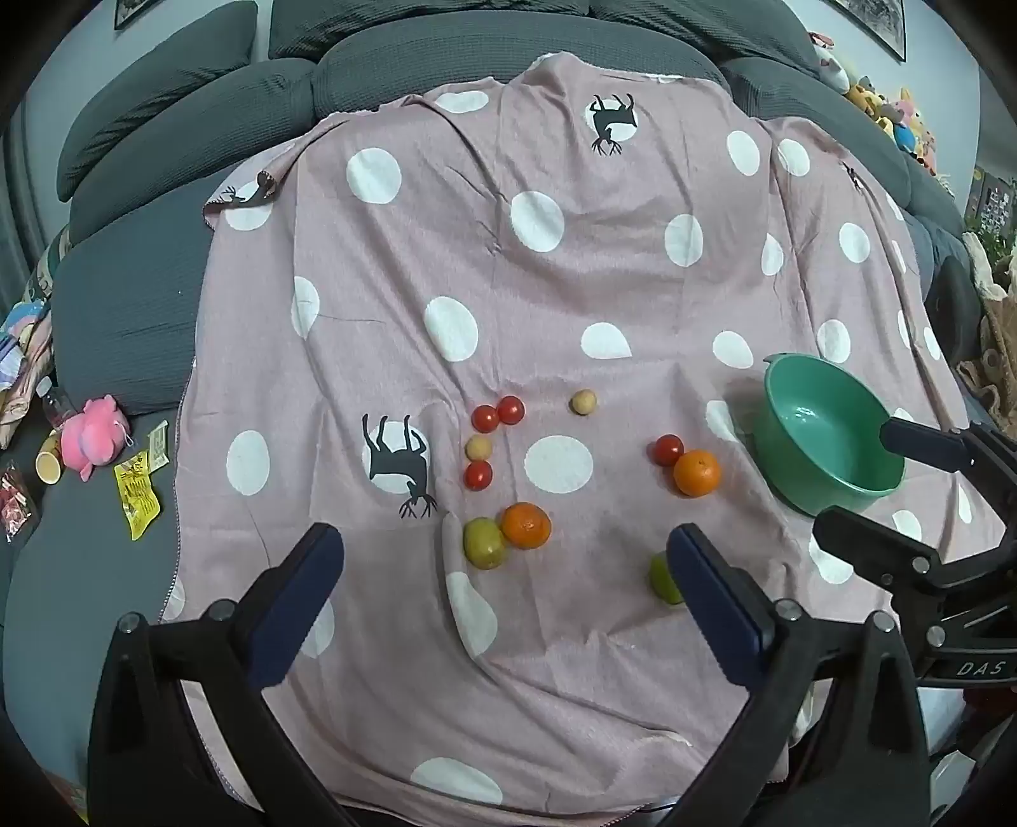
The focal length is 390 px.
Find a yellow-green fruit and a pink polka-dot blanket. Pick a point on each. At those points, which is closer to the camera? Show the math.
Yellow-green fruit: pixel (484, 542), depth ≈ 29.6 cm
Pink polka-dot blanket: pixel (573, 285), depth ≈ 44.1 cm
Depths: 29.6 < 44.1
Answer: yellow-green fruit
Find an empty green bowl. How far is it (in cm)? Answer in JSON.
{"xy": [827, 439], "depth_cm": 37.2}
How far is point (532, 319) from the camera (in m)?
0.455
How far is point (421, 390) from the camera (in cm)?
38.8
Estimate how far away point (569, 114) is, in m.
0.349
